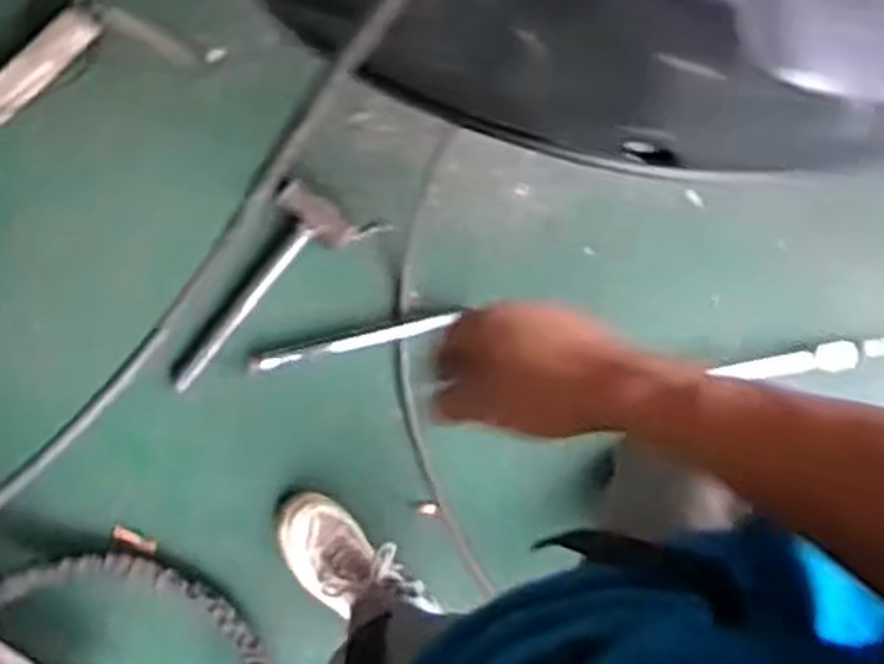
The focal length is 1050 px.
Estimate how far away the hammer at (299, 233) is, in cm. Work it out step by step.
Edges: (175, 392), (367, 227)
Physical span across the line of sight: about 33.3 cm
Span in the image = sqrt((367 - 175)^2 + (392 - 227)^2) = 253 px
Depth = focal length * physical span / span in the image = 1050 * 33.3 / 253 = 138.2 cm
